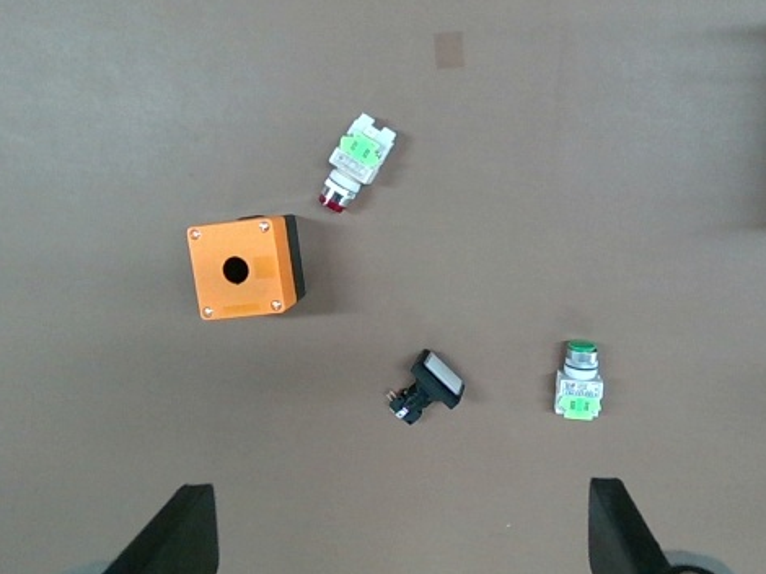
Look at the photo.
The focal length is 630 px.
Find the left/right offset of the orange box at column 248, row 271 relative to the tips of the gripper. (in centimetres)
15.4 cm to the left to line up with the orange box at column 248, row 271.
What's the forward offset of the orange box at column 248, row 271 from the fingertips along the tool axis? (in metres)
Around 0.361 m forward.
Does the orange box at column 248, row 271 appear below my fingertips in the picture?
No.
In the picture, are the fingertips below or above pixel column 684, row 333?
In the picture, the fingertips are below pixel column 684, row 333.
